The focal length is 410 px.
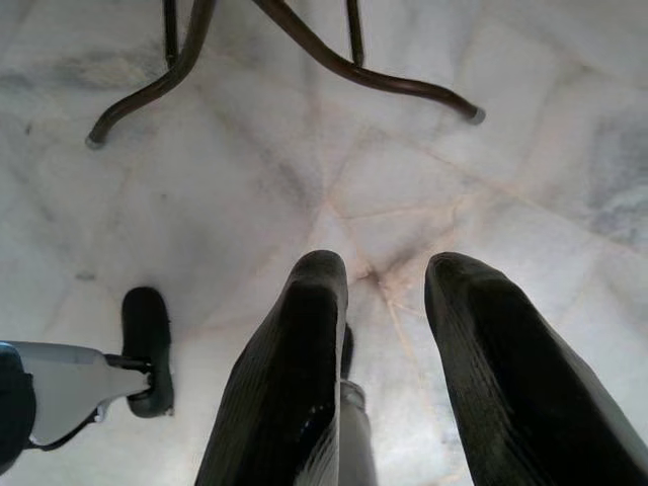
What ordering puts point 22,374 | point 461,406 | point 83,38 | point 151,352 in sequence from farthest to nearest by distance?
1. point 83,38
2. point 151,352
3. point 22,374
4. point 461,406

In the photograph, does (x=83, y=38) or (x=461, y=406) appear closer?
(x=461, y=406)

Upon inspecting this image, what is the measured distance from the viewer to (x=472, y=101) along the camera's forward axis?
667 millimetres

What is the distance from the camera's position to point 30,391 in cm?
33.1

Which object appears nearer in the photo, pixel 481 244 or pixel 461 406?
pixel 461 406

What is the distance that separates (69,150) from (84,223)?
0.433 feet

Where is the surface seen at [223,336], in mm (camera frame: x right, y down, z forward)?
(-162, 158, 634)

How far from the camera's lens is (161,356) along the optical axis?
1.988 feet

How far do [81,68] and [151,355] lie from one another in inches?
20.64

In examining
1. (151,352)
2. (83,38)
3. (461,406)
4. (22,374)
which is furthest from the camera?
(83,38)

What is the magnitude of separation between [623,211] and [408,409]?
0.464m

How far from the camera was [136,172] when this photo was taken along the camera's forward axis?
0.675 metres

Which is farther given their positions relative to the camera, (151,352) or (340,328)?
(151,352)

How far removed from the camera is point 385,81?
1.758ft

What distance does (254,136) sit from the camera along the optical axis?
673mm

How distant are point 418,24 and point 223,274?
53.6cm

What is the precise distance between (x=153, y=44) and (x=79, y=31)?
157mm

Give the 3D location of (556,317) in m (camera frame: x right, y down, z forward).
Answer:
(0.359, 0.126, 0.623)

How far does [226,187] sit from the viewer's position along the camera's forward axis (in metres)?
0.667

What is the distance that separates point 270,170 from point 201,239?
160 millimetres

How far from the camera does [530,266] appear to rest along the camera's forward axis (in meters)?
0.634

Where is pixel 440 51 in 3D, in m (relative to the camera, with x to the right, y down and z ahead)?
(0.195, -0.315, 0.681)

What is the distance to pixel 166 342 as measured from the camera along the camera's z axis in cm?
62.5
